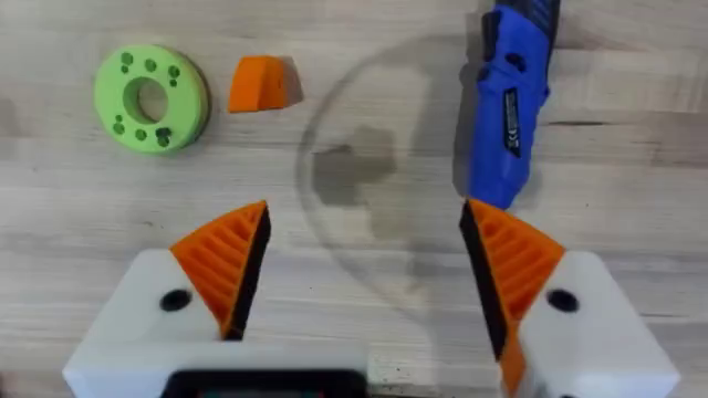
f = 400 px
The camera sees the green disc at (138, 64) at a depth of 32 cm.
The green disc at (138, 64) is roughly 9 cm across.
